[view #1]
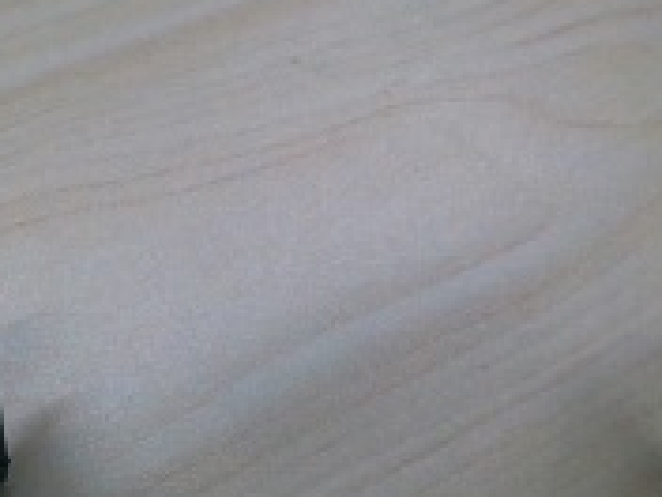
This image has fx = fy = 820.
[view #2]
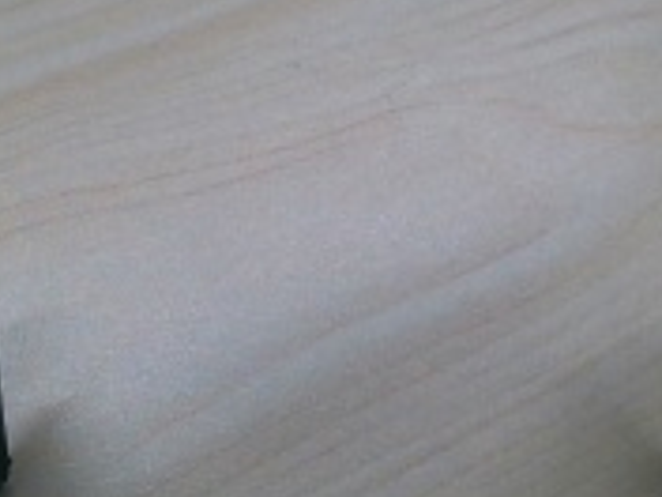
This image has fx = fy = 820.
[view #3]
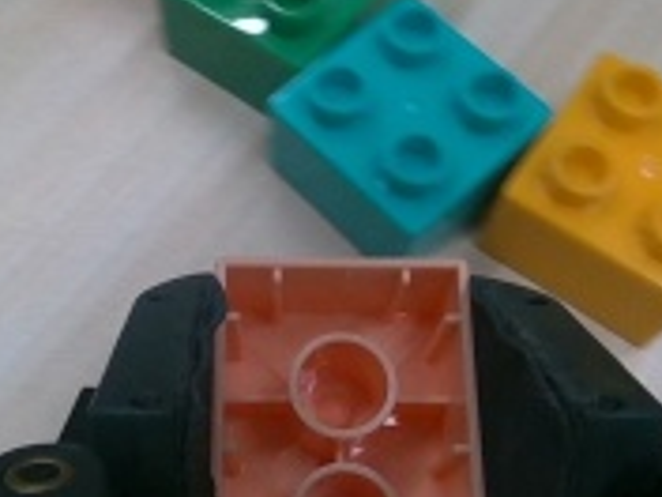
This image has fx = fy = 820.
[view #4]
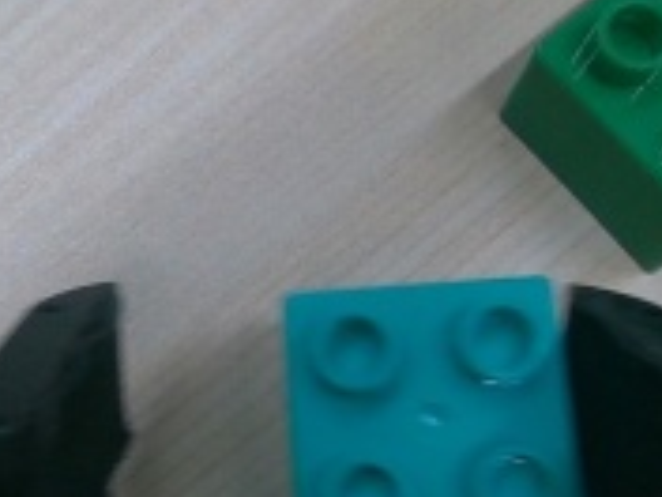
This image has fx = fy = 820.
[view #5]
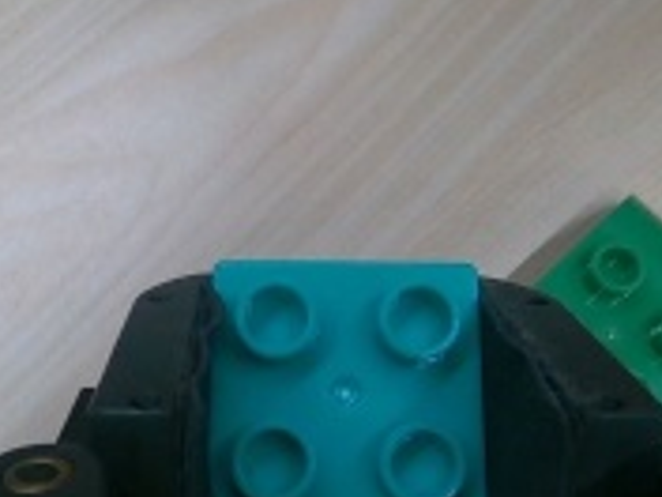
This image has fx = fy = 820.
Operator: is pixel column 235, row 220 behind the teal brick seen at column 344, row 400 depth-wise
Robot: Yep
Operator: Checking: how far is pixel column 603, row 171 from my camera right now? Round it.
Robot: About 0.18 m.
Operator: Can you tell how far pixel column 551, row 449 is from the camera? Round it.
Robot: About 0.08 m.
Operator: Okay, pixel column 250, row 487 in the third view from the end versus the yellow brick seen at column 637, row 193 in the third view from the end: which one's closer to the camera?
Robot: Pixel column 250, row 487 in the third view from the end is nearer the lens.
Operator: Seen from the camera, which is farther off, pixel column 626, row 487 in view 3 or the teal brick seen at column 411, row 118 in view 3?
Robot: Farther: the teal brick seen at column 411, row 118 in view 3
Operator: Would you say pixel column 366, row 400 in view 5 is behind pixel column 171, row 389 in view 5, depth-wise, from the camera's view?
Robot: Yep
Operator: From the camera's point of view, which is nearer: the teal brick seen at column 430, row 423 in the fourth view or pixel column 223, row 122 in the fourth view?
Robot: It's the teal brick seen at column 430, row 423 in the fourth view.
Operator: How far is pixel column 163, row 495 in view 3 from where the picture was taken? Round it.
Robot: The depth is 0.07 m.
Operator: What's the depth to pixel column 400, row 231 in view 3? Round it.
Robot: 0.12 m.
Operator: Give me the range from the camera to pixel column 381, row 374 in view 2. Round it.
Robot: I'd say 0.11 m.
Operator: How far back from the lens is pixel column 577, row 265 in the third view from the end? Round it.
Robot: It's 0.13 m away.
